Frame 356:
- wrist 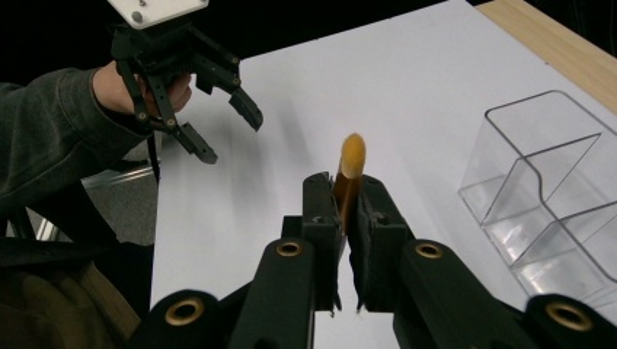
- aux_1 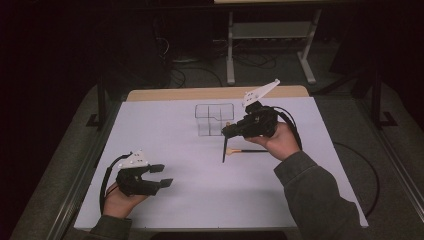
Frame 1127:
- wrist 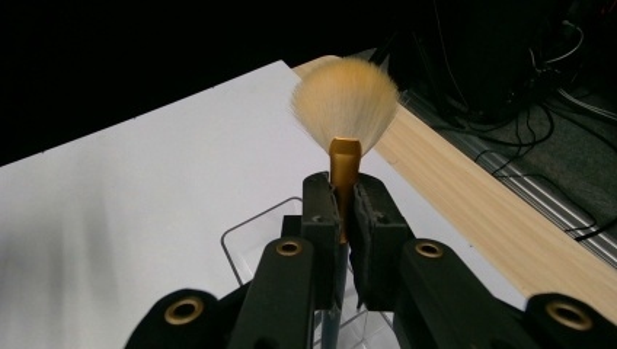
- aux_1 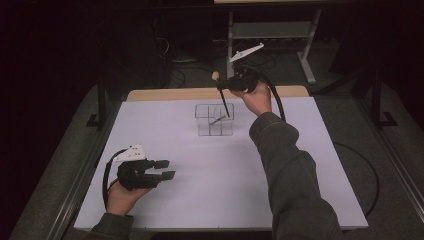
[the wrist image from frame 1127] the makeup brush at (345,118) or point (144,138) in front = the makeup brush at (345,118)
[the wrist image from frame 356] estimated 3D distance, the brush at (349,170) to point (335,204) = 11 millimeters
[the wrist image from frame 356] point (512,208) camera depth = 228 millimeters
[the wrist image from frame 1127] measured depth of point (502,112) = 1284 millimeters
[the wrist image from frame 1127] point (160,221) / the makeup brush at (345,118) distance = 315 millimeters
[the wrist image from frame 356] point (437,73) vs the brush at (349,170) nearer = the brush at (349,170)
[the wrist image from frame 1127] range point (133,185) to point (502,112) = 1377 millimeters
